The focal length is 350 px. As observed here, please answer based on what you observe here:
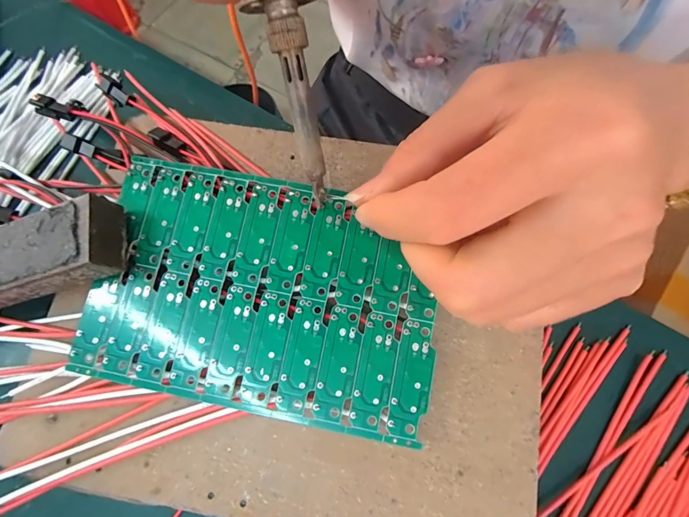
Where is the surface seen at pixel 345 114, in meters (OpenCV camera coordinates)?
(0.001, -0.154, 0.373)

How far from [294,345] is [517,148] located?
0.327 ft

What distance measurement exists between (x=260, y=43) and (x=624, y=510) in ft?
4.568

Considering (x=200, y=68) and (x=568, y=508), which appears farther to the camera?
(x=200, y=68)

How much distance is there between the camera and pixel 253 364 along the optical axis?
134mm

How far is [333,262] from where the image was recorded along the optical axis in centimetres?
14.0

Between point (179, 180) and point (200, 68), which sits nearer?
point (179, 180)

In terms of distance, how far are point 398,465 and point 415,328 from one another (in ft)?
0.174

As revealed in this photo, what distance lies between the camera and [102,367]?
0.137 metres

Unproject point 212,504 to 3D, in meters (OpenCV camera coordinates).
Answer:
(-0.051, 0.095, 0.134)

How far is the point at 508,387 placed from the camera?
140 millimetres

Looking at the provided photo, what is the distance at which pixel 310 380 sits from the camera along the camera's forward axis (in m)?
0.132

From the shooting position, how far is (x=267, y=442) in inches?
5.48

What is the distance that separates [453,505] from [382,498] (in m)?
0.026

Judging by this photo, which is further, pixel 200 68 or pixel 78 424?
pixel 200 68

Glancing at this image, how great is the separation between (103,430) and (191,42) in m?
1.343

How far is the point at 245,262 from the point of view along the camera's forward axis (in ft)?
0.463

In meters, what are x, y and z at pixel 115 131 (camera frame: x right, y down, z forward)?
(-0.114, -0.064, 0.174)

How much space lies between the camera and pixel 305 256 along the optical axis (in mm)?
140

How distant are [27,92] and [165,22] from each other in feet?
4.373

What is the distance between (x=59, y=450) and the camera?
14.0cm
